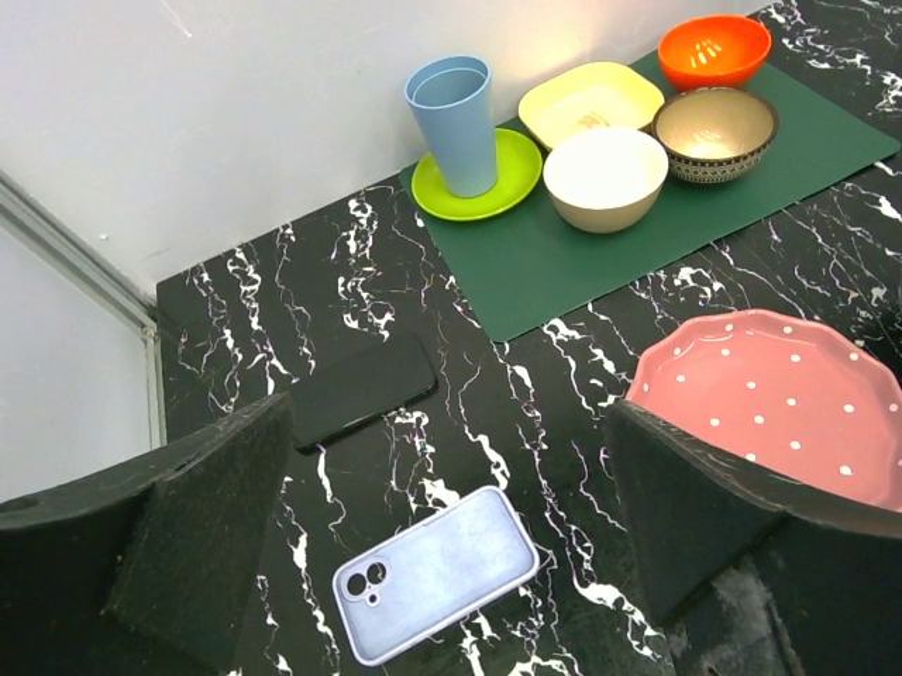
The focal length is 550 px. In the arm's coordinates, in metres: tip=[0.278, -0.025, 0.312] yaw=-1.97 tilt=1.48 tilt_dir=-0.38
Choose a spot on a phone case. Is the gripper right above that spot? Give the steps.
Phone case: pixel (420, 580)
Where the gripper would land: (550, 606)
Offset right in the picture ≈ -0.095 m
Offset up in the picture ≈ 0.020 m
Picture right, in the arm's axes = (cos(yaw), sin(yaw)) = (cos(-1.97), sin(-1.97)) = (-0.389, -0.921)
Picture up, in the arm's axes = (-sin(yaw), cos(yaw)) = (0.921, -0.389)
Move = offset right · picture right + offset up · picture up = -0.095 · (-0.389, -0.921) + 0.020 · (0.921, -0.389) = (0.055, 0.080) m
Goal = tip + move = (0.278, -0.025) + (0.055, 0.080) = (0.333, 0.055) m
Length of the move = √(0.055² + 0.080²) = 0.097 m
Lined up (within 0.02 m)? 0.097 ≥ 0.02, so no
